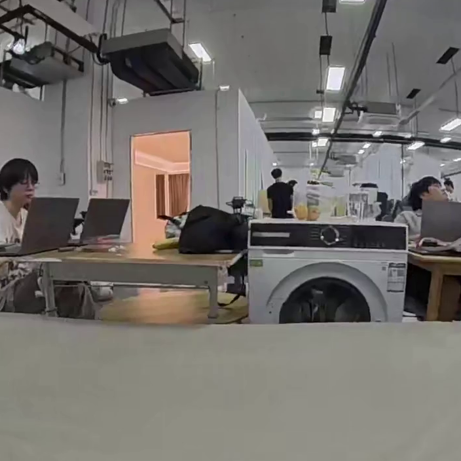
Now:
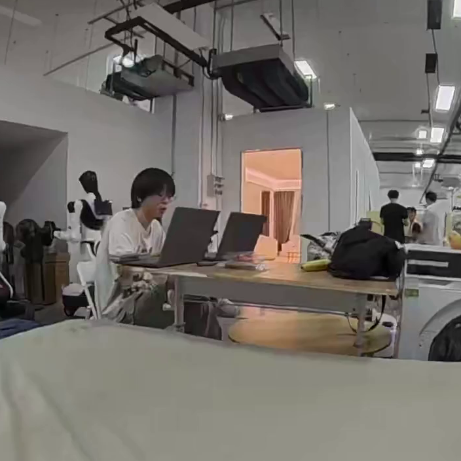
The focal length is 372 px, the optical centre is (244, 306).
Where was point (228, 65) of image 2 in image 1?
[117, 51]
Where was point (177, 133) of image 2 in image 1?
[66, 120]
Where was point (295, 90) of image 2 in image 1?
[185, 73]
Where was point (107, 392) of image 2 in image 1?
out of view
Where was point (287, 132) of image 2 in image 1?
[178, 115]
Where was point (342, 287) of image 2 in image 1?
[185, 262]
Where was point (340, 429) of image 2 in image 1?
[140, 382]
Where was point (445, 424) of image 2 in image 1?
[241, 375]
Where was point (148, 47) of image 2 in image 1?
[38, 34]
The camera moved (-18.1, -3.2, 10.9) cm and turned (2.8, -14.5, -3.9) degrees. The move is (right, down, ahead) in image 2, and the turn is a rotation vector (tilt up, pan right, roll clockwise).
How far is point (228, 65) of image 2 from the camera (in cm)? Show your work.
Match in image 1: (117, 51)
Lens distortion: too large to triangulate
Estimated depth ≈ 455.3 cm
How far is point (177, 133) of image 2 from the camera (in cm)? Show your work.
Match in image 1: (66, 120)
Lens distortion: too large to triangulate
Estimated depth ≈ 581.2 cm
